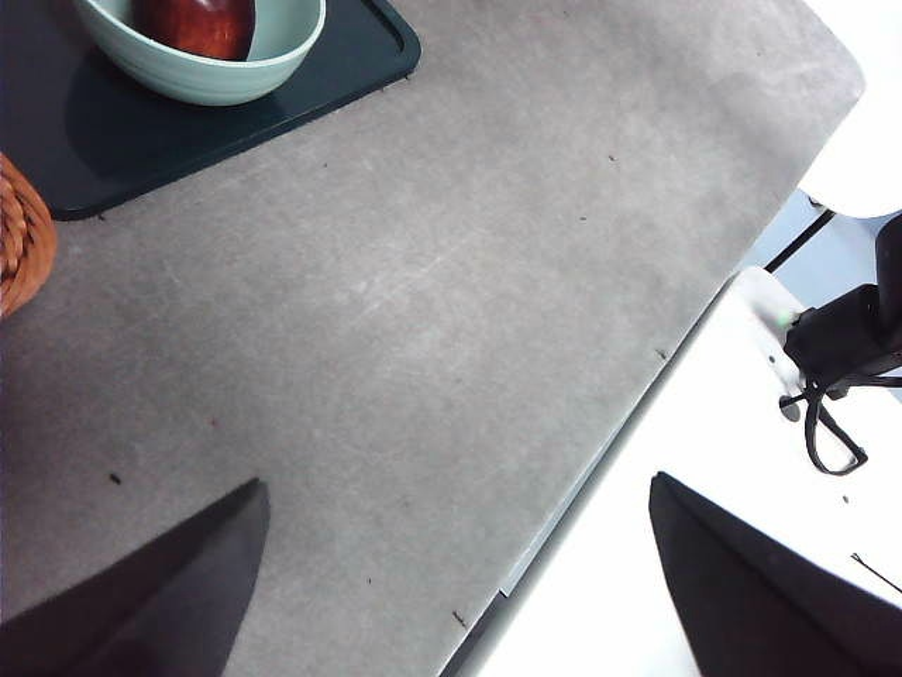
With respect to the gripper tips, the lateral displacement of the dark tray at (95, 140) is 176 millimetres left.
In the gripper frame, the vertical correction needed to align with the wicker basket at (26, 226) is 30 millimetres up.
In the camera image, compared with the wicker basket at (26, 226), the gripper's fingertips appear lower.
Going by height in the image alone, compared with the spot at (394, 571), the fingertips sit higher.
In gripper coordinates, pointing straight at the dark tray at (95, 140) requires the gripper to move up.
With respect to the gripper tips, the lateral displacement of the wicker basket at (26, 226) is 150 millimetres left.
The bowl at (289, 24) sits 318 millimetres from the gripper's fingertips.
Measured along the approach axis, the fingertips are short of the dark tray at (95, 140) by 216 millimetres.
